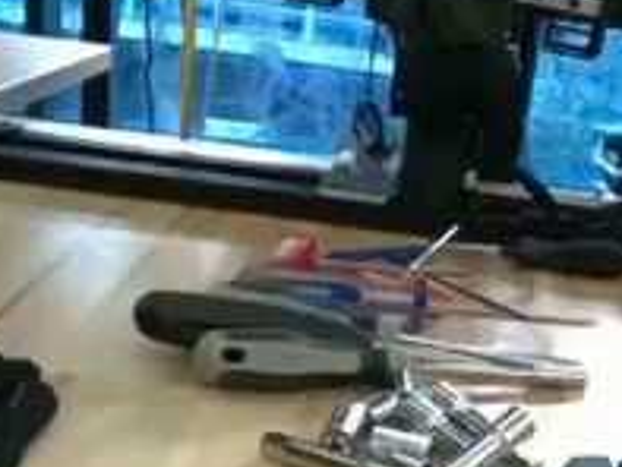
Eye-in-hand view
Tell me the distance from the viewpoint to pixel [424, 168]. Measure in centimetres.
74.0

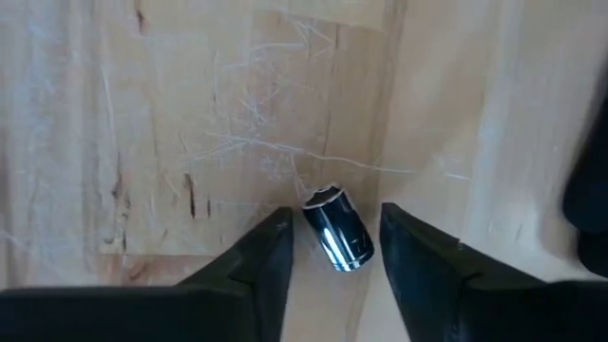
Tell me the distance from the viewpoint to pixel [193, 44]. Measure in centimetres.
9.6

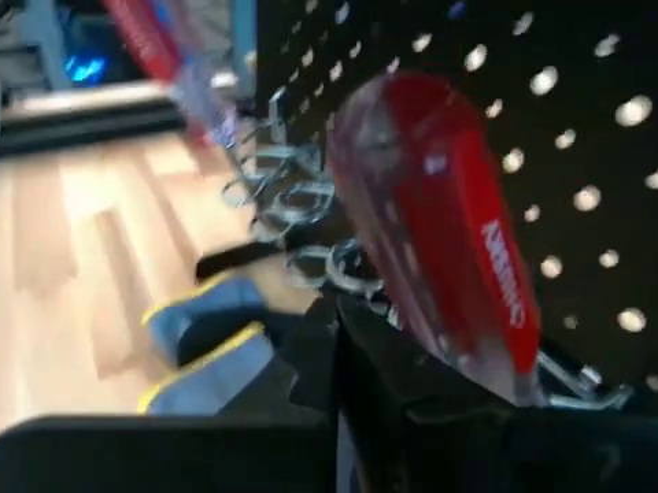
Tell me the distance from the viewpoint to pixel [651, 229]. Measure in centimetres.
12.0

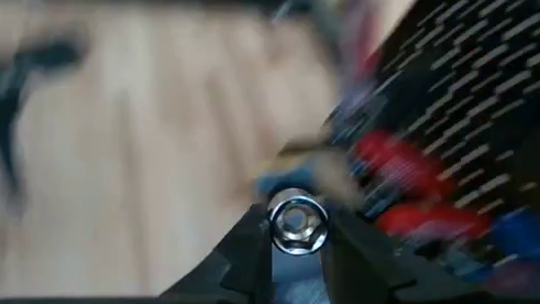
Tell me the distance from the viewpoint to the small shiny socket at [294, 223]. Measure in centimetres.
9.5

